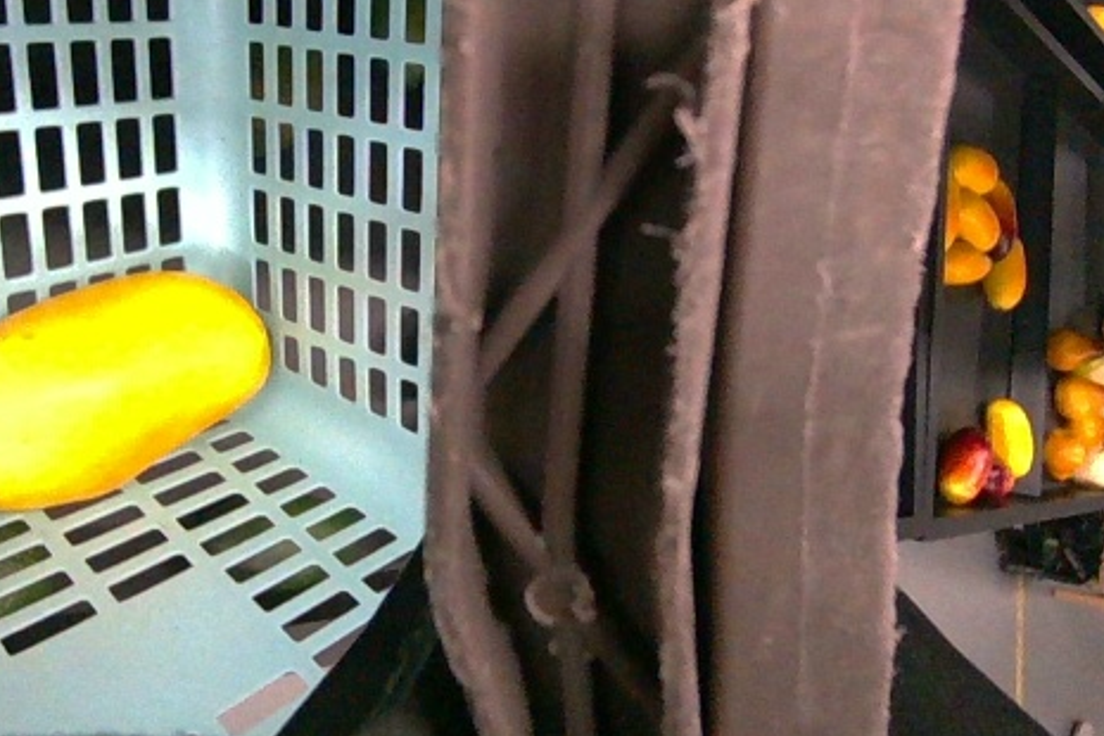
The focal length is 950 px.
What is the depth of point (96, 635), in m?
0.253
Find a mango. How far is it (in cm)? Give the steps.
Pixel: (84, 388)
Opposite edges: (45, 299), (125, 484)
Size in the image = √((125 - 45)² + (484 - 299)²) = 202 px
Actual size ≈ 6.4 cm
Distance = focal length · actual size / size in the image = 950 · 6.4 / 202 = 30.1 cm
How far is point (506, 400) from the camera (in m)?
0.076
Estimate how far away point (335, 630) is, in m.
0.261
